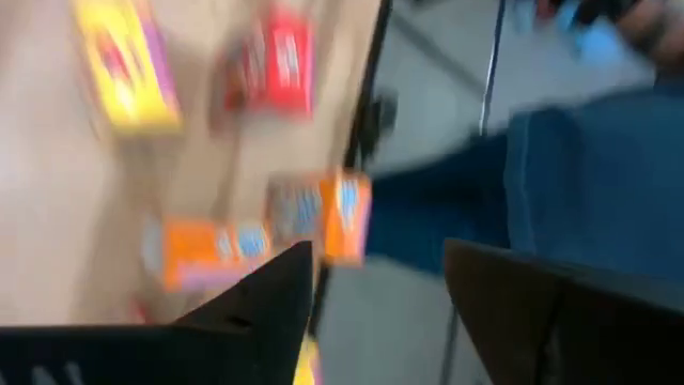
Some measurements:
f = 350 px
is pixel (423,45) further away than 400 cm from cam
no
please estimate depth for pixel (279,333)
I need it in centimetres. Number only.
7.2
How far away from the viewer does pixel (503,52) sit (centimetres)? Number only.
204.1
From where this photo was taken, how far away is pixel (295,144) (centimetres)? Number only.
40.8
How far away does pixel (252,168) sit from the point where this was shot (centimetres)? Number only.
37.4
Is it the case that pixel (117,56) is closer to the camera than pixel (507,99)?
yes
